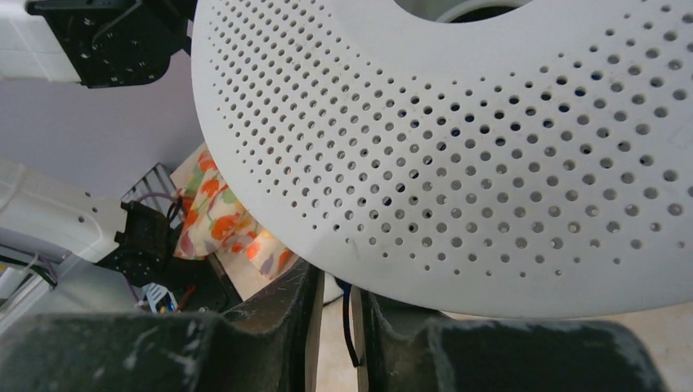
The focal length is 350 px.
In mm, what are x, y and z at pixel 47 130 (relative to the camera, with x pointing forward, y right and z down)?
(599, -513, -117)

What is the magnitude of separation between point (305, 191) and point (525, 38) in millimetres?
66

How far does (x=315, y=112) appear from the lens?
0.099 meters

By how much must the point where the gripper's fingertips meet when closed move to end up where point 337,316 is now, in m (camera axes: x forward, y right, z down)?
(0.270, -0.007, 0.120)

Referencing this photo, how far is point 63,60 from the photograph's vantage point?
0.782ft

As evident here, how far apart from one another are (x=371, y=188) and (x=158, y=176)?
0.744m

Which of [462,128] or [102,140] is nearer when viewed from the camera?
[462,128]

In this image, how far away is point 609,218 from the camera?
0.070 m

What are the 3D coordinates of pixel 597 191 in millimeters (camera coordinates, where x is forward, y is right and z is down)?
(71, 51, -1)

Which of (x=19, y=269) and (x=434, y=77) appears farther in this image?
(x=19, y=269)

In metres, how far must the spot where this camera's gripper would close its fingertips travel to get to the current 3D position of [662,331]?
0.318

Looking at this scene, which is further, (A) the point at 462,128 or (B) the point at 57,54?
(B) the point at 57,54

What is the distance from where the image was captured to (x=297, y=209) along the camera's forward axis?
96 millimetres

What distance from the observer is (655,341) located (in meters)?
0.291

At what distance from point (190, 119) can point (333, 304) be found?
526 millimetres

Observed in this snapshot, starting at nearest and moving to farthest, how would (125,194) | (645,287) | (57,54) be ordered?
1. (645,287)
2. (57,54)
3. (125,194)

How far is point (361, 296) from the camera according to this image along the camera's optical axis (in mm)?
91

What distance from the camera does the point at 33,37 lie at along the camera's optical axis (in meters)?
0.226

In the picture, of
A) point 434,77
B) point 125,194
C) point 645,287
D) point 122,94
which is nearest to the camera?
point 645,287

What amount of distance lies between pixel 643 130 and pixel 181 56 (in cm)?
74.4

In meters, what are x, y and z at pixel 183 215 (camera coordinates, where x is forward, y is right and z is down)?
(0.540, -0.251, 0.026)

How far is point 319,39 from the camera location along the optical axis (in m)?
0.105

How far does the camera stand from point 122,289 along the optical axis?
23.45 inches

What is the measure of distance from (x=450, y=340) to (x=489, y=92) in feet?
0.223

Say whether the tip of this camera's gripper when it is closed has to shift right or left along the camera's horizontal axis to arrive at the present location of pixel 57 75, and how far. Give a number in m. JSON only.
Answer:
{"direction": "left", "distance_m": 0.200}

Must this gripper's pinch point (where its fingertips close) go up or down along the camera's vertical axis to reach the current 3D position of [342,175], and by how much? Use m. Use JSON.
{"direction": "up", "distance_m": 0.026}

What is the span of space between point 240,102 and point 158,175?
27.95 inches
